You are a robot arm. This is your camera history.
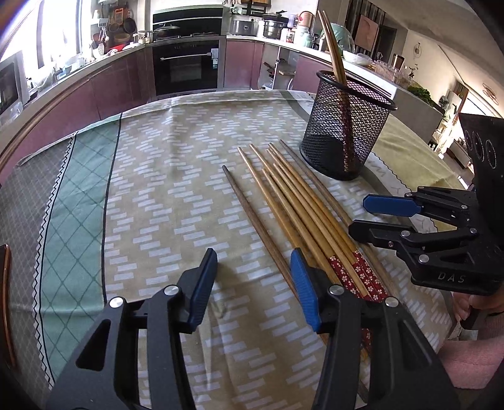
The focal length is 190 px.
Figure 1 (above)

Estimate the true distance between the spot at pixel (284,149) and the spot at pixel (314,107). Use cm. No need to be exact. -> 6 cm.
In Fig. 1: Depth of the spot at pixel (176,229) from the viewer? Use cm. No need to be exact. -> 14 cm.
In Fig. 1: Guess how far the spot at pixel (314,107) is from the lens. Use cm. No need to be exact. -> 17 cm.
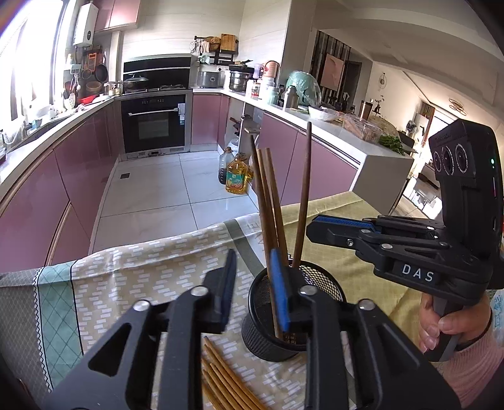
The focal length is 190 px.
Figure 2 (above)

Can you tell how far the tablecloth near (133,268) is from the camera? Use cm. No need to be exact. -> 22 cm.
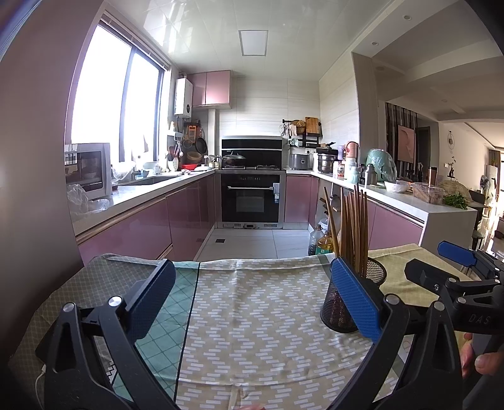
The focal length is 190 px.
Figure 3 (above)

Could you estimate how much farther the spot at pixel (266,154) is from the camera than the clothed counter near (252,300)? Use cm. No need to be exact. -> 246 cm.
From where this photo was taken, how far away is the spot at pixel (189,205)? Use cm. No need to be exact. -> 160 cm.
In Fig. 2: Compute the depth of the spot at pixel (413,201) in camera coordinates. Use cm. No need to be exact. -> 317 cm.
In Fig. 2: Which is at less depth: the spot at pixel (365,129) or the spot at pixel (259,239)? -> The spot at pixel (259,239).
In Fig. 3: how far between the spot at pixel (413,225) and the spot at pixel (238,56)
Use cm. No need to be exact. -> 254 cm.
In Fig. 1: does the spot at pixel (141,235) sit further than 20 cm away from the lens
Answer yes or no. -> No.
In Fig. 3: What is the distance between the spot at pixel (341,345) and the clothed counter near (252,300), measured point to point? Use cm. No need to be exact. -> 17 cm.
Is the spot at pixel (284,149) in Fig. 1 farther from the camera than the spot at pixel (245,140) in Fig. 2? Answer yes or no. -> No.
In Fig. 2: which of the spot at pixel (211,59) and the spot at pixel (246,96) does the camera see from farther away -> The spot at pixel (211,59).
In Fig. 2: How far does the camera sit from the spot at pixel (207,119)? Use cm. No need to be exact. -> 212 cm.
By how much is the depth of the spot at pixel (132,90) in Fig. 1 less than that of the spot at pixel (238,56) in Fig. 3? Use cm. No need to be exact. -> 71 cm.
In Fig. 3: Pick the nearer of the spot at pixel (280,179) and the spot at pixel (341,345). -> The spot at pixel (341,345).
